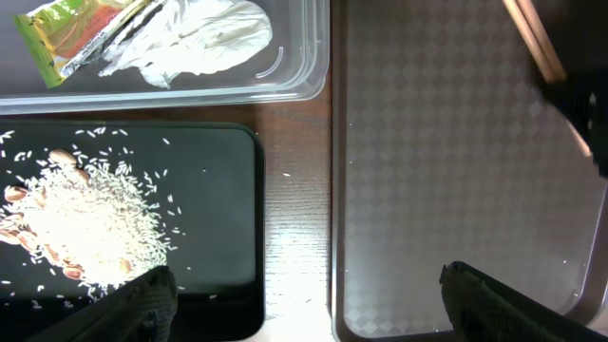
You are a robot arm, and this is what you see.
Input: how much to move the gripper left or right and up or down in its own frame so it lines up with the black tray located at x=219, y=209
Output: left by 0.075 m, down by 0.077 m
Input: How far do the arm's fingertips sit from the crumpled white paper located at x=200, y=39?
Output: approximately 0.187 m
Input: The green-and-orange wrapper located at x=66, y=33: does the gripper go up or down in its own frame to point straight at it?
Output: up
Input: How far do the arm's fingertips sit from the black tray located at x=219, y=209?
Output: approximately 0.192 m
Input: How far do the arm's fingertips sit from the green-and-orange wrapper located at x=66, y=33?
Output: approximately 0.231 m
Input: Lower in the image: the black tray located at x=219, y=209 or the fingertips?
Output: the fingertips
